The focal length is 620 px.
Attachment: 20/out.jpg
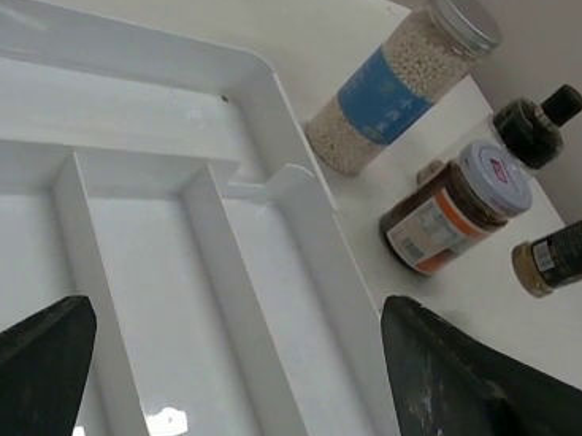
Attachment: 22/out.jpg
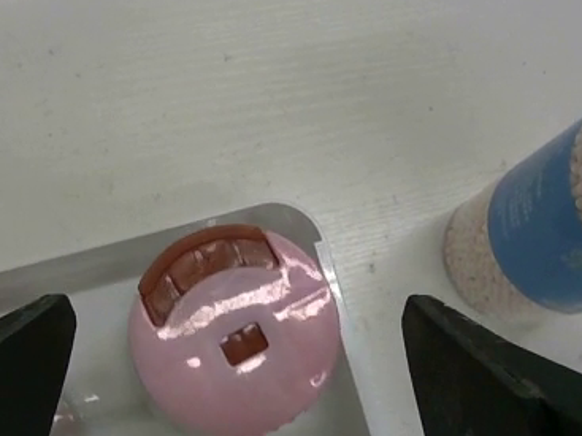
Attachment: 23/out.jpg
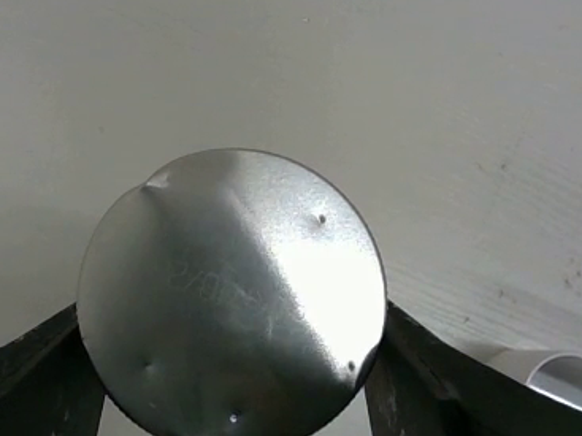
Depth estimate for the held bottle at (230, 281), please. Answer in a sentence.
Its depth is about 110 mm.

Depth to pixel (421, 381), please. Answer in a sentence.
The camera is 94 mm from pixel (421, 381).

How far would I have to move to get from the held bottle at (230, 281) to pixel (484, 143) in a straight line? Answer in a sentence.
They're about 209 mm apart.

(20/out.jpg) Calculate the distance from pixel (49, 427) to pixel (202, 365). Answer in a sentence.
I'd say 197 mm.

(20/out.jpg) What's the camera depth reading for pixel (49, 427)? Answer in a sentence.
Its depth is about 118 mm.

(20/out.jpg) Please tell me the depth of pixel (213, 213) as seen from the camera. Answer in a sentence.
The camera is 348 mm from pixel (213, 213).

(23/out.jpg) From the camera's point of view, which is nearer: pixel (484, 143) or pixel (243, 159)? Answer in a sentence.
The nearer one is pixel (243, 159).

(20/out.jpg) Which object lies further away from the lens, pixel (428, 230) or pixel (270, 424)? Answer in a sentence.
Pixel (428, 230) is further away.

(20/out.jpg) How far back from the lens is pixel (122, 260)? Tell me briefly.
Close to 318 mm.

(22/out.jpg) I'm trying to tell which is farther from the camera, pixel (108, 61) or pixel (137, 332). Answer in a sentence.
My answer is pixel (108, 61).

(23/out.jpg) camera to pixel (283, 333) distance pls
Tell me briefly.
109 mm, roughly.

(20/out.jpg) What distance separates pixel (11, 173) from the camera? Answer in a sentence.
It's roughly 292 mm from the lens.

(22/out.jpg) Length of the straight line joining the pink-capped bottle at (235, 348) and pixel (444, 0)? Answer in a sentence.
My estimate is 230 mm.

